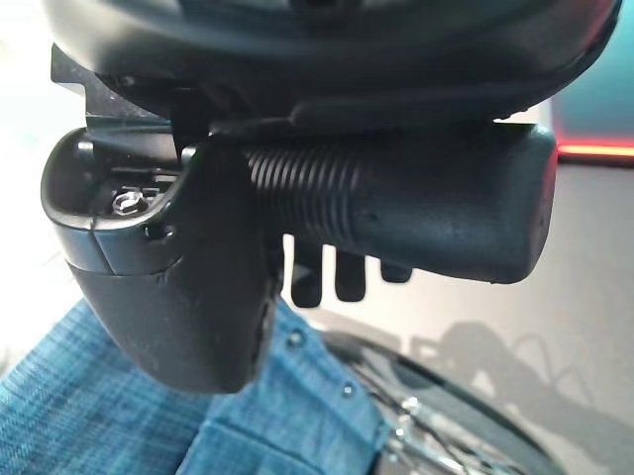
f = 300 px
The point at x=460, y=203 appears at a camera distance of 6.4 cm.
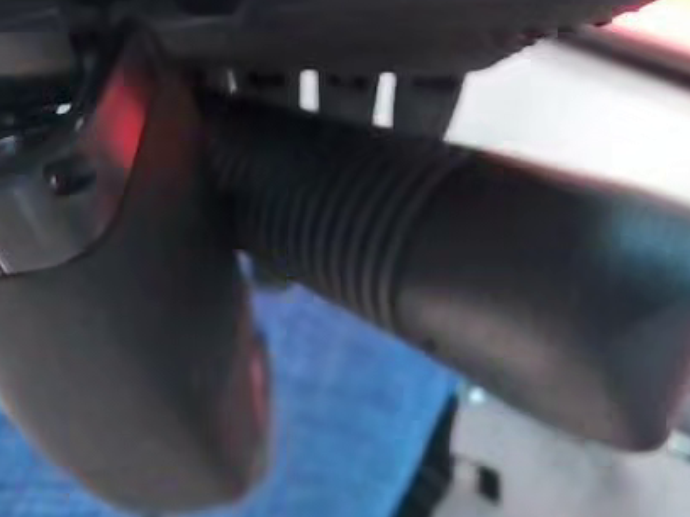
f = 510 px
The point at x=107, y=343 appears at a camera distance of 6.2 cm.
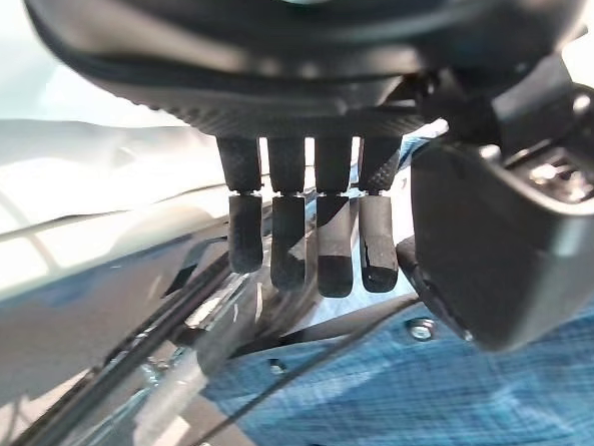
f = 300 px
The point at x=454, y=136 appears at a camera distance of 6.8 cm.
